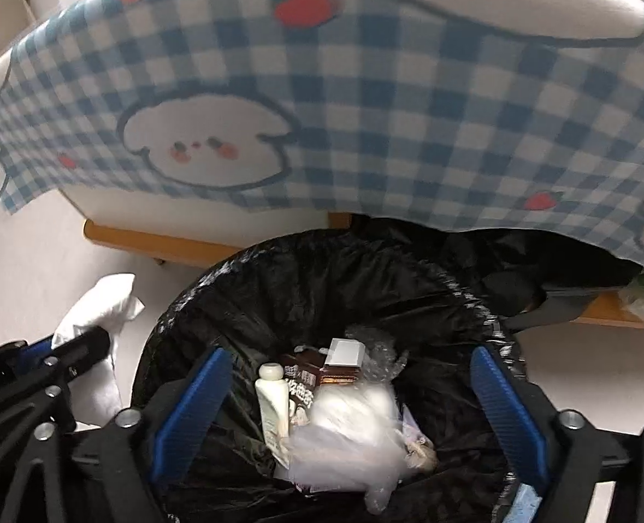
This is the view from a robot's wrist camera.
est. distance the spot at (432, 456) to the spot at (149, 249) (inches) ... 16.0
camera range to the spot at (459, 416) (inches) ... 9.6
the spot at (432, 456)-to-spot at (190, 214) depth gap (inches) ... 1.9
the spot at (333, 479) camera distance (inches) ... 11.8
